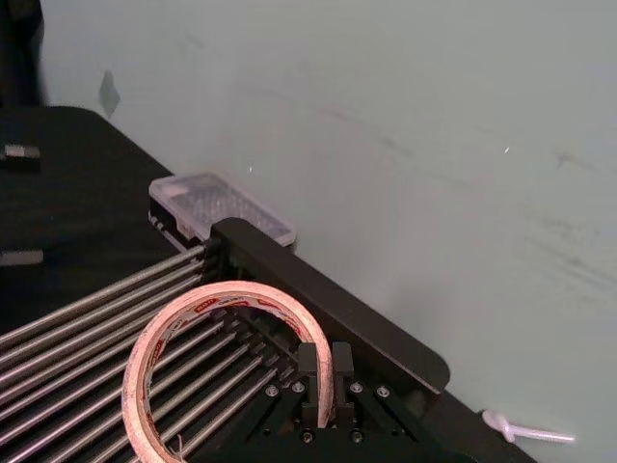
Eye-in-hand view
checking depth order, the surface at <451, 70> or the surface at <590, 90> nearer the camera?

That would be the surface at <590, 90>.

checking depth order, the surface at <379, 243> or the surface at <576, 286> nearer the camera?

That would be the surface at <576, 286>.

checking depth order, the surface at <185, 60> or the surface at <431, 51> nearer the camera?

That would be the surface at <431, 51>.

